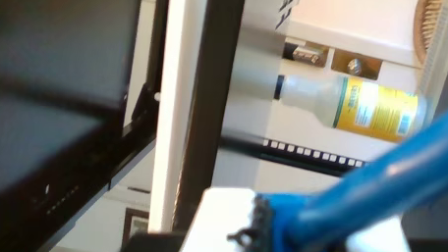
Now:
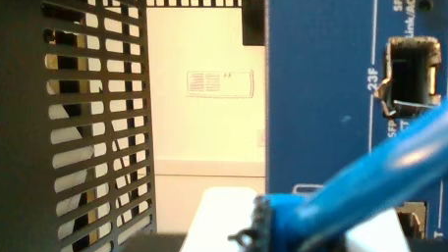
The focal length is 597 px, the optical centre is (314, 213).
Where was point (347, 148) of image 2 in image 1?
out of view
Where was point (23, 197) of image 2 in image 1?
out of view
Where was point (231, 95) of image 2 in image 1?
out of view
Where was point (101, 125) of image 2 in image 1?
out of view
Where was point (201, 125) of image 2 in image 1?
out of view
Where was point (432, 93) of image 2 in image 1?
out of view
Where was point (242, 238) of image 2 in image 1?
moved
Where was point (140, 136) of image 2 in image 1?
out of view
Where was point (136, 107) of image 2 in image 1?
out of view
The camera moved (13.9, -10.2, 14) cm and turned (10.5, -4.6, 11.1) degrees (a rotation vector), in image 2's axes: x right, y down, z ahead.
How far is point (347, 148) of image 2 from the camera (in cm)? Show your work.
Same point in image 1: out of view, so can't triangulate
Estimated depth ~ 12.9 cm
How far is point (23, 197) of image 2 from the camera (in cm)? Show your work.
Same point in image 1: out of view, so can't triangulate
Estimated depth ~ 31.8 cm
